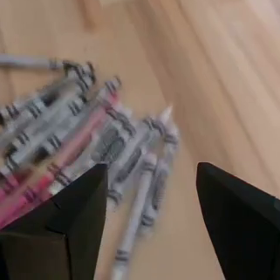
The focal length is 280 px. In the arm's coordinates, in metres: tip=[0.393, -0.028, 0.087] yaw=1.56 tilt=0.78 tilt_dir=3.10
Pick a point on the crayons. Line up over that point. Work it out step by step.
Crayons: at (61, 140)
Spot straight below the gripper: (140, 206)
Offset right in the picture: about -0.056 m
Offset up in the picture: about 0.045 m
Picture right, in the arm's axes = (cos(yaw), sin(yaw)) = (cos(1.56), sin(1.56)) = (0.011, 1.000)
Picture up, in the arm's axes = (-sin(yaw), cos(yaw)) = (-1.000, 0.011)
Move = offset right * picture right + offset up * picture up = -0.056 * (0.011, 1.000) + 0.045 * (-1.000, 0.011) = (-0.046, -0.056) m
New position = tip + move = (0.393, -0.028) + (-0.046, -0.056) = (0.347, -0.084) m
Length of the move = sqrt((-0.046)^2 + (-0.056)^2) = 0.072 m
Already lined up (within 0.02 m)? 0.072 >= 0.02, so no
